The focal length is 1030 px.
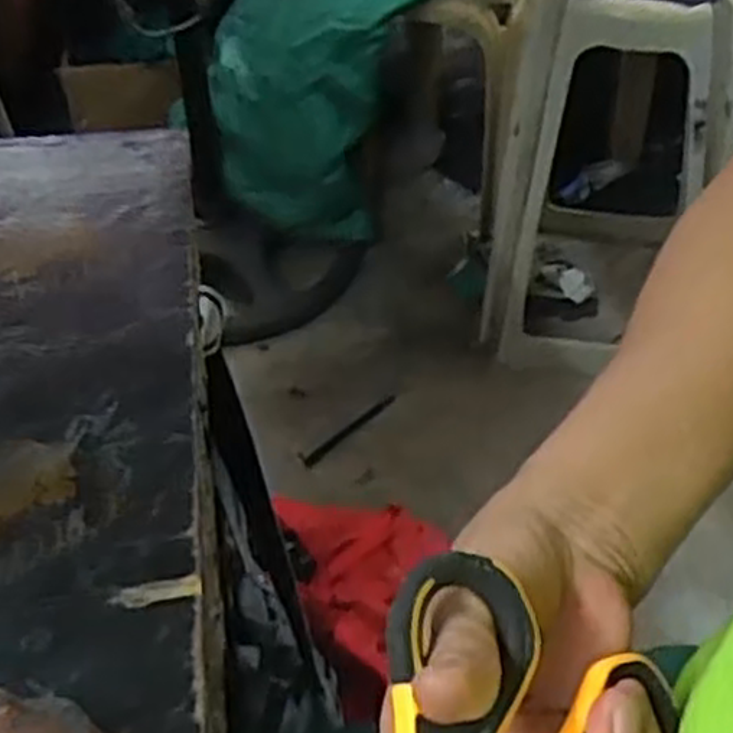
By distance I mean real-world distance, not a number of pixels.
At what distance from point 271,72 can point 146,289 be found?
112.0cm

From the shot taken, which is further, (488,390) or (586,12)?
(488,390)

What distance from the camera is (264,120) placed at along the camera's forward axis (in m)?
1.59

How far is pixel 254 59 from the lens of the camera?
5.166ft

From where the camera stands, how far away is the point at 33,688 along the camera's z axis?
35.5cm

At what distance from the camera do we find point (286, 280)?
1.62m

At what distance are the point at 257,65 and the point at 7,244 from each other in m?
1.10

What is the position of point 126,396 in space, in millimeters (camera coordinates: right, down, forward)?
(-103, 12, 458)

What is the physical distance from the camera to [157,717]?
346 millimetres

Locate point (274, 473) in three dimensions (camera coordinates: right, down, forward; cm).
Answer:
(-12.0, 14.2, 140.2)

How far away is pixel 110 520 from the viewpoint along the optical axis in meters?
0.41

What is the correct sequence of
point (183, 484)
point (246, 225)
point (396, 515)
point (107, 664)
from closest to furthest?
point (107, 664), point (183, 484), point (396, 515), point (246, 225)

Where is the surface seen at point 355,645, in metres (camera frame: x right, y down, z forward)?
(-0.008, 0.246, 0.929)

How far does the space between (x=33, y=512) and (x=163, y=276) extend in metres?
0.15

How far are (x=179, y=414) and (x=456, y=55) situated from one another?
5.224 ft

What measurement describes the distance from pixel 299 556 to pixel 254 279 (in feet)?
2.00

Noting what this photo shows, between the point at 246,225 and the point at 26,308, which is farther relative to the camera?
the point at 246,225

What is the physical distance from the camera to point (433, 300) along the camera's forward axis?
1.64 metres

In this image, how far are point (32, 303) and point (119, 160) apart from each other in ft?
0.41

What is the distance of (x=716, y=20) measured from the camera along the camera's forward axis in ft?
3.69

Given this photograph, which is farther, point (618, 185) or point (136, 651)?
point (618, 185)

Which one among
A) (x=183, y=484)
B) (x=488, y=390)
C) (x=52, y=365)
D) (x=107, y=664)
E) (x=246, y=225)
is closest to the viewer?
(x=107, y=664)

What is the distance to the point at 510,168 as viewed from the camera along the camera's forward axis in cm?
134.3
